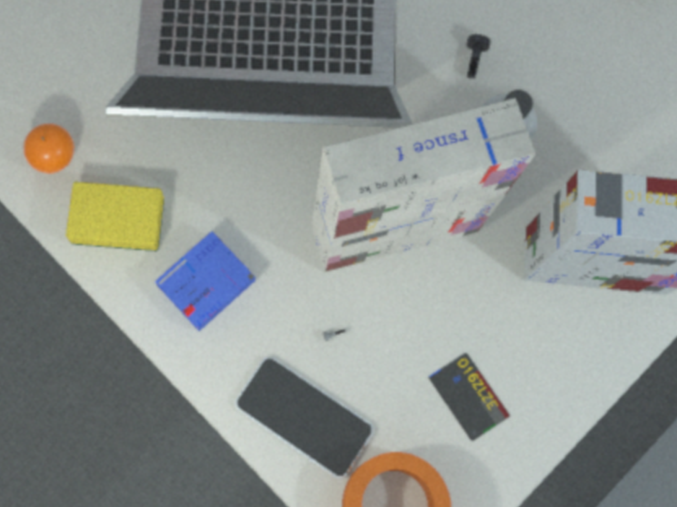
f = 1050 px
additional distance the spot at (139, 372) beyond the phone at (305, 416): 0.68 meters
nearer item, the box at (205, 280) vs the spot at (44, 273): the box at (205, 280)
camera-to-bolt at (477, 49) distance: 1.29 meters
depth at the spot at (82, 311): 1.87 meters
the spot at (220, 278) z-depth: 1.19 meters
